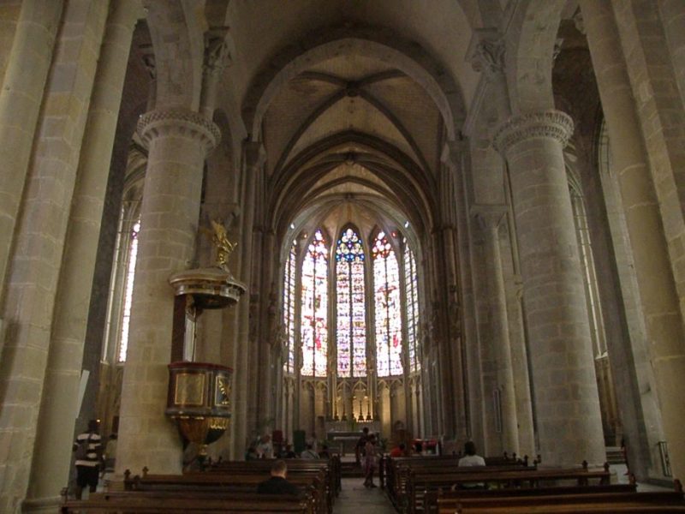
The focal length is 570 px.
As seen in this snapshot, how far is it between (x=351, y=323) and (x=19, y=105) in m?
31.3

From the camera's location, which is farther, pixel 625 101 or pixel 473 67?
pixel 473 67

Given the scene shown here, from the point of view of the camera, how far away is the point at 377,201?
33469 millimetres

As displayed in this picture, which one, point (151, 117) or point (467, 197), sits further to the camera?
point (467, 197)

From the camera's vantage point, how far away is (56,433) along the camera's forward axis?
16.5 ft

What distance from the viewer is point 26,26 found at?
5.50 meters

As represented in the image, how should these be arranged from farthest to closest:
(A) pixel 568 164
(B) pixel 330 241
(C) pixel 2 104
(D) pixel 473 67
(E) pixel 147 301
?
(B) pixel 330 241
(A) pixel 568 164
(D) pixel 473 67
(E) pixel 147 301
(C) pixel 2 104

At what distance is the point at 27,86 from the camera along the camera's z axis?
5336 mm

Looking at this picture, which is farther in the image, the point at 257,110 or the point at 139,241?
the point at 257,110

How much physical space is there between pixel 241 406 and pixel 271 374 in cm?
1056

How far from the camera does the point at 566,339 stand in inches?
341

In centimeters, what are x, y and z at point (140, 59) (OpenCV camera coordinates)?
(-482, -472, 1357)

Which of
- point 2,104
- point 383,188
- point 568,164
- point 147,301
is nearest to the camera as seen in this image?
point 2,104

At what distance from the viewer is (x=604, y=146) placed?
48.3 feet

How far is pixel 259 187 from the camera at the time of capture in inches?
841

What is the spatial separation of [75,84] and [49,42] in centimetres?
51

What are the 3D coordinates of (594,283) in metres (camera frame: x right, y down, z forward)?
(10.29, 1.10, 23.14)

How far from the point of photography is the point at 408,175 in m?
24.8

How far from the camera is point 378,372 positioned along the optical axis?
34.7 metres

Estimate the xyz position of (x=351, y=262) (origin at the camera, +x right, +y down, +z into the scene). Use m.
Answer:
(0.58, 0.36, 36.81)

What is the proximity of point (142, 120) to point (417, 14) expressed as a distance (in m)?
9.10

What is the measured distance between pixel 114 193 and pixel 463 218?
28.9 feet

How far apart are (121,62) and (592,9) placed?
5377 mm
